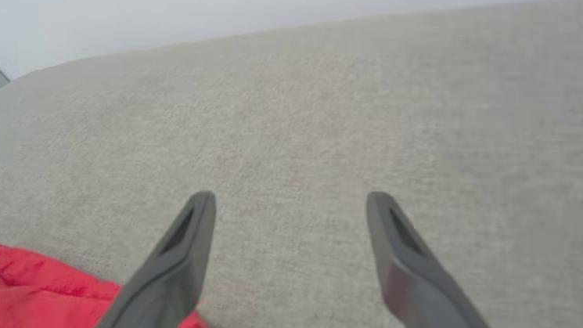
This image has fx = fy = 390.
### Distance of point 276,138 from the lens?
27.0 centimetres

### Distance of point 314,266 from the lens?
19.2 centimetres

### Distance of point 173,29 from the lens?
67.1 centimetres

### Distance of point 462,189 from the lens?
19.8 centimetres

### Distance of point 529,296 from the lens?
15.5 centimetres

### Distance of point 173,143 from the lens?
30.3 centimetres

